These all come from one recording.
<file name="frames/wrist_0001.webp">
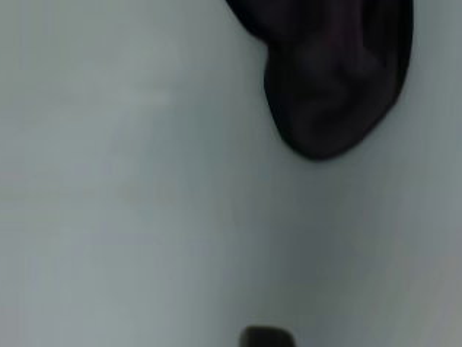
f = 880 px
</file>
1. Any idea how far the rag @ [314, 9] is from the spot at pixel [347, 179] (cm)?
9.7 centimeters
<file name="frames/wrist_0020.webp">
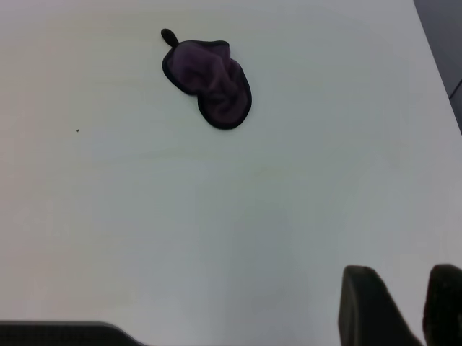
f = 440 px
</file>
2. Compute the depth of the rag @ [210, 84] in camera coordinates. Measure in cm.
60.0 centimeters
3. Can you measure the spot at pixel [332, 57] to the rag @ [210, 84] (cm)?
20.8 centimeters
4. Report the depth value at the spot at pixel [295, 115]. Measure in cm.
61.2 centimeters
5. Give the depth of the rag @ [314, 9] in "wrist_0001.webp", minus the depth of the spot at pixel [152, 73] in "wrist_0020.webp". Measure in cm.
-17.9 centimeters
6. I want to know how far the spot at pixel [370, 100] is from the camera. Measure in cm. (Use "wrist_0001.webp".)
46.9 centimeters
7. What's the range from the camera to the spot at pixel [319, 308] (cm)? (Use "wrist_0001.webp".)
50.0 centimeters
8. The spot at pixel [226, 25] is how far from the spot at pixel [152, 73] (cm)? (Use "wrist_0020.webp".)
15.2 centimeters
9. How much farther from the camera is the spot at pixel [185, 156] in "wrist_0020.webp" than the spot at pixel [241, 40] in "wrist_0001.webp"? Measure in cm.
8.9 centimeters
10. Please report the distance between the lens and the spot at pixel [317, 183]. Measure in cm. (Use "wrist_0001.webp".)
49.1 centimeters
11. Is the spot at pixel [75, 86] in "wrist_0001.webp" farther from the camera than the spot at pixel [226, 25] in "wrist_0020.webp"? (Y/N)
N
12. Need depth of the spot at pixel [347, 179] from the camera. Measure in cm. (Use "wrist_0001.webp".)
49.2 centimeters
